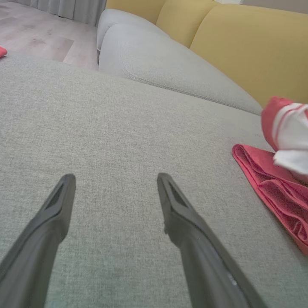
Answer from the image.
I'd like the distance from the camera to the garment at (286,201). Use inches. The garment at (286,201) appears at a camera distance of 9.1 inches.
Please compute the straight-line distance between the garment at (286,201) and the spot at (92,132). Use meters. The actual distance between the garment at (286,201) and the spot at (92,132) is close to 0.208 meters.
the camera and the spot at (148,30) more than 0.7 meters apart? yes
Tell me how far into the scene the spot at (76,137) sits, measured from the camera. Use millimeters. From the viewpoint of this photo, the spot at (76,137) is 198 millimeters away.
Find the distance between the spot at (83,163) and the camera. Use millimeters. The spot at (83,163) has a depth from the camera of 177 millimeters.
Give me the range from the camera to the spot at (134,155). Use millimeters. From the viewpoint of this photo, the spot at (134,155) is 212 millimeters away.
